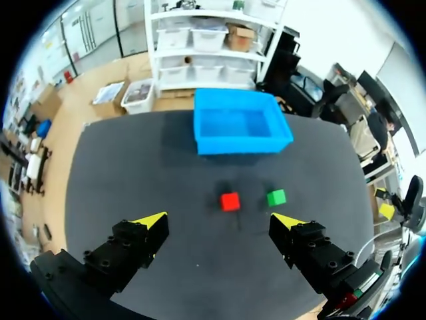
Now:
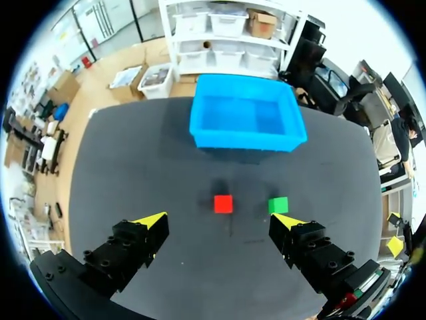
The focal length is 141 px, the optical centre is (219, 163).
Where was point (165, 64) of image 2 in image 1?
[147, 79]
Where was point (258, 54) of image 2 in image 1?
[236, 67]
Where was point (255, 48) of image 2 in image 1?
[233, 61]
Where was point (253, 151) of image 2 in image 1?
[247, 154]
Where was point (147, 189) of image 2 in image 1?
[153, 197]
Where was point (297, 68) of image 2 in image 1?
[273, 78]
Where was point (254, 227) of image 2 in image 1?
[259, 221]
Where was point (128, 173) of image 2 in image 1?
[130, 183]
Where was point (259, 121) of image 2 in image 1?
[250, 128]
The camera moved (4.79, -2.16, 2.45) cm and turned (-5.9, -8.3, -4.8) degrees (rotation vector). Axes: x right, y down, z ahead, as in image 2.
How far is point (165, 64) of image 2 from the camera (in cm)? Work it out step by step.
In image 1: (147, 79)
Lens distortion: too large to triangulate
Depth ≈ 119.6 cm
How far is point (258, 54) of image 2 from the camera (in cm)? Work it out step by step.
In image 1: (236, 67)
Lens distortion: too large to triangulate
Depth ≈ 103.9 cm
